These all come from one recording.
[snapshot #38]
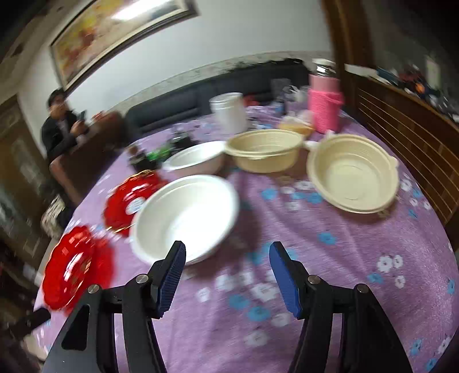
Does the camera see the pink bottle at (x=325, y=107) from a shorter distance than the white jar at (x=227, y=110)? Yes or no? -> Yes.
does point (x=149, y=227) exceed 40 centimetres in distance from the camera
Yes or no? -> No.
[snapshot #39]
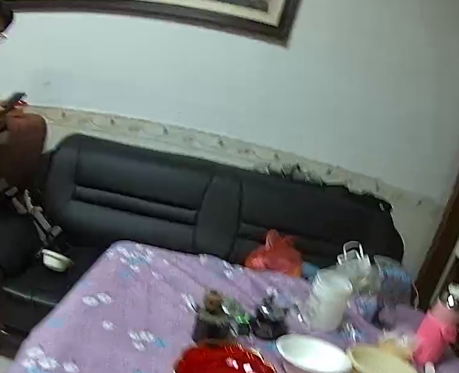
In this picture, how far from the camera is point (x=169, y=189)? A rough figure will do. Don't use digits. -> One hundred seventy-three centimetres.
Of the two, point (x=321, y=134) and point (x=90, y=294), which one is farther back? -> Point (x=321, y=134).
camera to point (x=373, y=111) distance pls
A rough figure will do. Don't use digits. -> One hundred ninety-one centimetres.
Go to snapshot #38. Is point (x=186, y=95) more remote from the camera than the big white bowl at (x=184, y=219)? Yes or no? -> Yes.
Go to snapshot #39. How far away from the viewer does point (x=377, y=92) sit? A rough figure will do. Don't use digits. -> One hundred eighty-nine centimetres.
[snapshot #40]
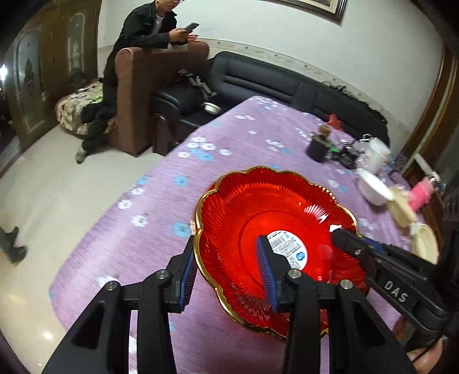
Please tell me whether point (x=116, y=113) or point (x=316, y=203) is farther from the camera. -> Point (x=116, y=113).
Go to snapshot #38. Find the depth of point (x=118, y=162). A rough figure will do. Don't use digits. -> Fifty-nine centimetres.
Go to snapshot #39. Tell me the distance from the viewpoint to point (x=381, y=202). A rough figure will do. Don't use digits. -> One hundred ninety-one centimetres.
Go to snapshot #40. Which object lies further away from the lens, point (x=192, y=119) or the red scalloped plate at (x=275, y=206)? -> Point (x=192, y=119).
